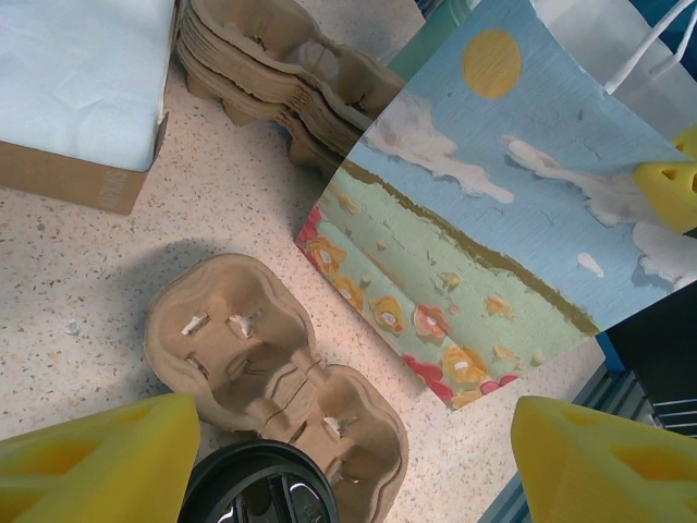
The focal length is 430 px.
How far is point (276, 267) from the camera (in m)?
0.367
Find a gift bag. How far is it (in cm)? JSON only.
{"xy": [490, 218], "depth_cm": 27.5}
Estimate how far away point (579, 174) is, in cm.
22.5
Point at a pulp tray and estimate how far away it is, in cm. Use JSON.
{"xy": [272, 360], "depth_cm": 31.2}
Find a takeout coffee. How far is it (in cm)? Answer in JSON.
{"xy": [256, 493], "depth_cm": 19.3}
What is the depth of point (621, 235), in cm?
24.3
